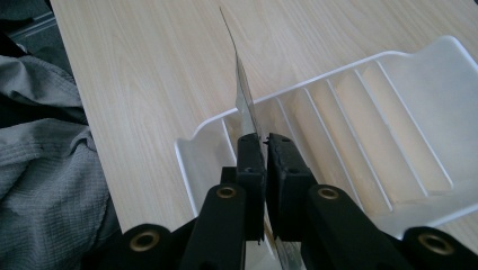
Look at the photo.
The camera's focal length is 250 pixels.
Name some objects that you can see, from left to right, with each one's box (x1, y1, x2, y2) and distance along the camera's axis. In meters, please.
1. gray cloth: [0, 56, 109, 270], 0.326 m
2. white plastic tray: [176, 37, 478, 237], 0.230 m

